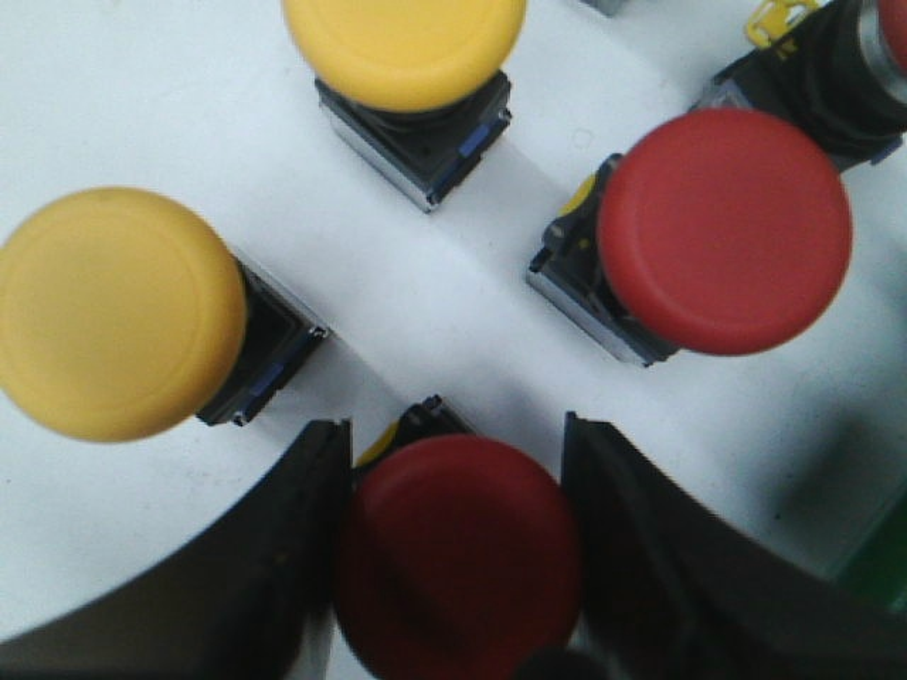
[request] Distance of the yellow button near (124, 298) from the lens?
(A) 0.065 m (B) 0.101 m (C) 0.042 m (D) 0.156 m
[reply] B
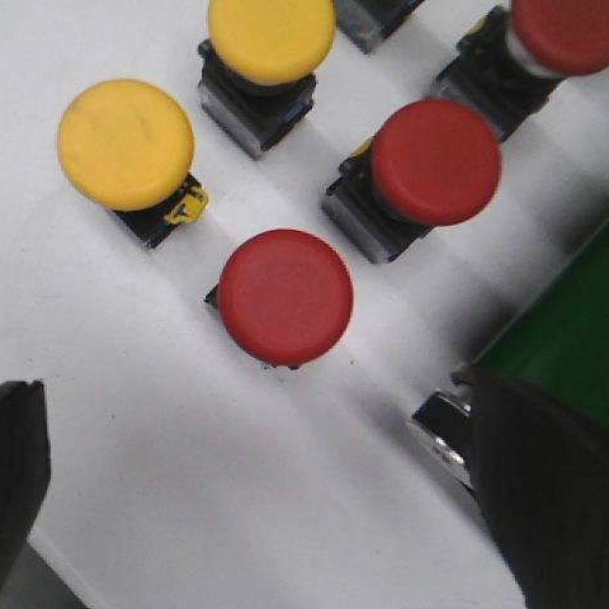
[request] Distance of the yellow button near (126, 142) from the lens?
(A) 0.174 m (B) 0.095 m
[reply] A
